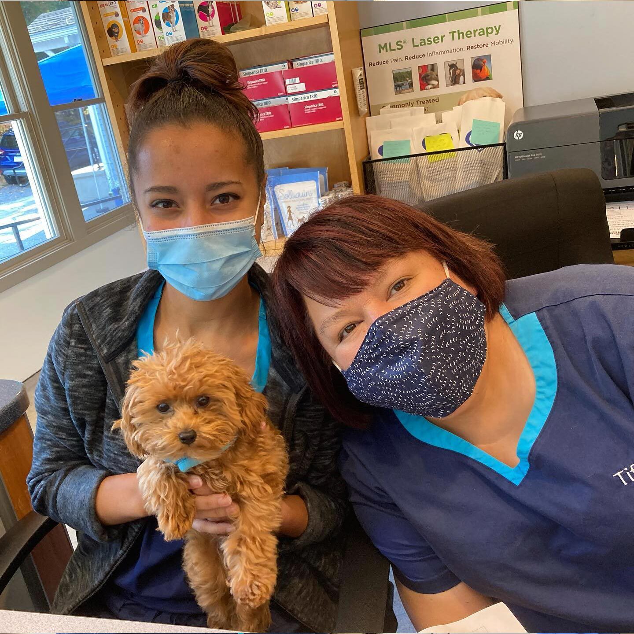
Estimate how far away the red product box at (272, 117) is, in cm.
306.2
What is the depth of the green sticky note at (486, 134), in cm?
290.4
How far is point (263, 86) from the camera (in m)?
3.041
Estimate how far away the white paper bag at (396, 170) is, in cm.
298.0
